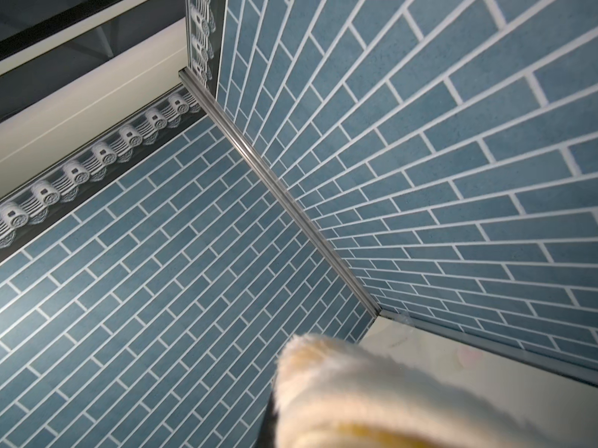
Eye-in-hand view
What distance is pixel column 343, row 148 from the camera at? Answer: Depth: 503 millimeters.
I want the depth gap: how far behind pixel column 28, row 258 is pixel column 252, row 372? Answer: About 184 millimeters further away.
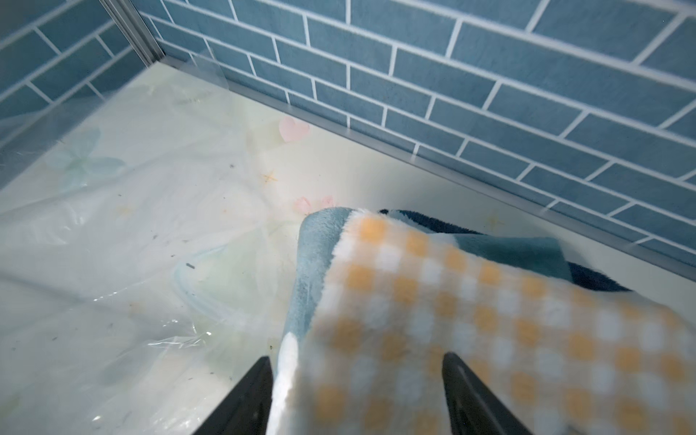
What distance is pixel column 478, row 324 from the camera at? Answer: Depth: 139 millimeters.
